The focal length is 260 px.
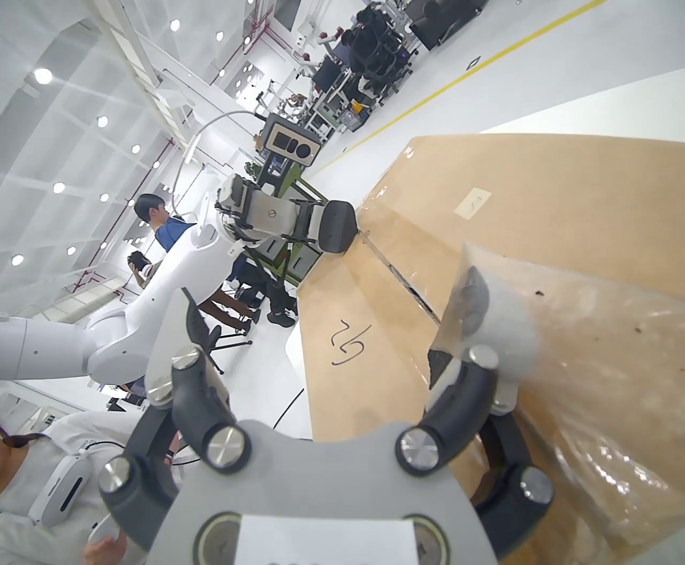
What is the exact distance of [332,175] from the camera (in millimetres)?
4069

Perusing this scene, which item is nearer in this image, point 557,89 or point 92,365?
point 92,365

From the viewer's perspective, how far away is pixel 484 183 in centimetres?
16.1

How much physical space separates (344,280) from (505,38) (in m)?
2.889

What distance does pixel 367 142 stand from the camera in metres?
3.530

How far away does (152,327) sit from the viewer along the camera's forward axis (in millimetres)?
403

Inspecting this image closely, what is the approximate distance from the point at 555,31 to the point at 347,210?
2339 mm

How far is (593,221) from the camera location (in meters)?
0.097

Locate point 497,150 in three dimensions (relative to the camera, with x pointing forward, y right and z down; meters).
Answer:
(0.165, 0.111, -0.083)

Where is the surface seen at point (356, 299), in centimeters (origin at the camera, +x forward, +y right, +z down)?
(22.2, 1.9, 2.3)

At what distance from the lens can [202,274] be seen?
394mm

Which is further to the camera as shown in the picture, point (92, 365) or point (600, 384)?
point (92, 365)

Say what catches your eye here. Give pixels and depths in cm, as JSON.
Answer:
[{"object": "box", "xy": [536, 188], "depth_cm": 12.7}]

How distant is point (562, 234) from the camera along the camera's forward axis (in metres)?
0.106

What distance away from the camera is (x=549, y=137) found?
0.446ft

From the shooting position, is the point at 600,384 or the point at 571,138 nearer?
the point at 600,384

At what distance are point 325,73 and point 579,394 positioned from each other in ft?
16.895

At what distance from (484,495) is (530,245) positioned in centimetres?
10.4
